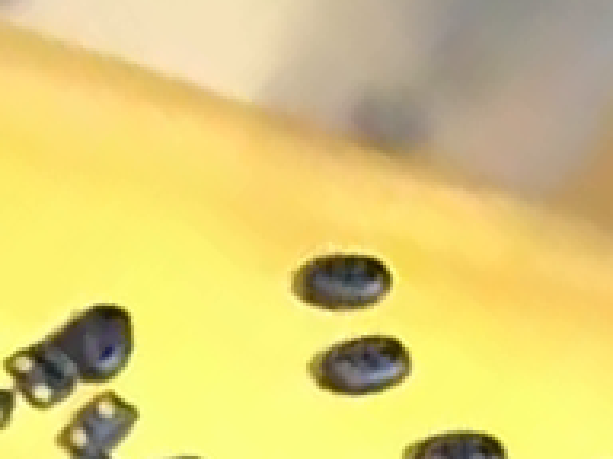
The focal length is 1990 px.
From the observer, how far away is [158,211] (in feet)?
1.685

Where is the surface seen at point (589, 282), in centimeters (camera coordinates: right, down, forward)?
(7.2, 1.3, 50.7)

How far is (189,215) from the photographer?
515 millimetres

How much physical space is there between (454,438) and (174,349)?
0.241 ft

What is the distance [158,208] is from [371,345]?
6.8 cm

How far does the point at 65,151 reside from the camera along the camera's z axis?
520 millimetres

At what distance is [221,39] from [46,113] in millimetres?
63

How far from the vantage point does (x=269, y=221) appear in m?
0.516

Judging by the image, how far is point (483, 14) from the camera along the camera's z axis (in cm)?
56.8

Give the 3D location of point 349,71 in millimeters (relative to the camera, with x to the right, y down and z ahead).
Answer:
(12, -44, 561)

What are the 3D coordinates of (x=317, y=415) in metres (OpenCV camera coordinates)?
(0.003, 0.046, 0.485)

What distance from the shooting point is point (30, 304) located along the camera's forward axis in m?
0.496

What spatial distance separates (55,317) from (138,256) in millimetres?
27

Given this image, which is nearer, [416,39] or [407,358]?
[407,358]

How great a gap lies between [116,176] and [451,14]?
0.115 m

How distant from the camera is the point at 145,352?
0.492 meters

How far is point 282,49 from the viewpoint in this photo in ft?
1.846

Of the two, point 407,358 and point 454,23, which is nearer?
point 407,358

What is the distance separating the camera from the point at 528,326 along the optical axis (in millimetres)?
497
